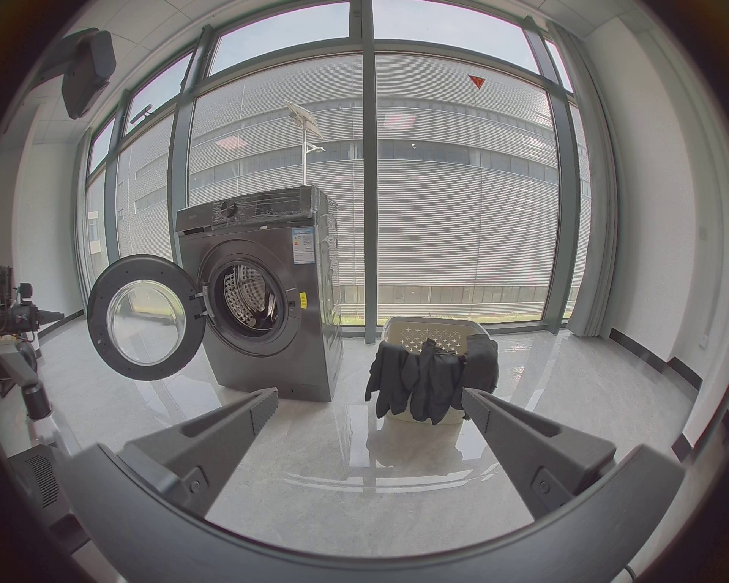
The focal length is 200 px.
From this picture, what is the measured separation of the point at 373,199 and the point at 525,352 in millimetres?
1335

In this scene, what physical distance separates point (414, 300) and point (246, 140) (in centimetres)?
164.6

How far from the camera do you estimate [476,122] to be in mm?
913

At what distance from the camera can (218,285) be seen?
2.204 feet

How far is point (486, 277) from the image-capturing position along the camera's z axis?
1.247 m

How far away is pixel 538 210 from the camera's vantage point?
1.077 m

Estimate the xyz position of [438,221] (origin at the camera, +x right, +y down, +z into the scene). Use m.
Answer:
(0.459, -0.432, 1.141)

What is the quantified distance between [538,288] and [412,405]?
4.783ft

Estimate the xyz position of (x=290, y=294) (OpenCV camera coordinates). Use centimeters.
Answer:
(-24.5, 1.2, 63.4)

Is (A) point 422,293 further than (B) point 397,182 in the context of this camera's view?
Yes

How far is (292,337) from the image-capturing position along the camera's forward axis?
0.679 metres

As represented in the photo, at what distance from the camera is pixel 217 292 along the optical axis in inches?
26.32

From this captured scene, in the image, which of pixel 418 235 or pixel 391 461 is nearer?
pixel 391 461

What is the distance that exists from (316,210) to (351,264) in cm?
67.8

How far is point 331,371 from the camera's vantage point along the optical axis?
77.7 cm

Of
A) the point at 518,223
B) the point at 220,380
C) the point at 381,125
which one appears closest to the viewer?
the point at 220,380

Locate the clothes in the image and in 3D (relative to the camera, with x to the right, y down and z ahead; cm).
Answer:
(428,375), at (19.1, 25.0, 54.1)

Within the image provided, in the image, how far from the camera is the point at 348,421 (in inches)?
27.36
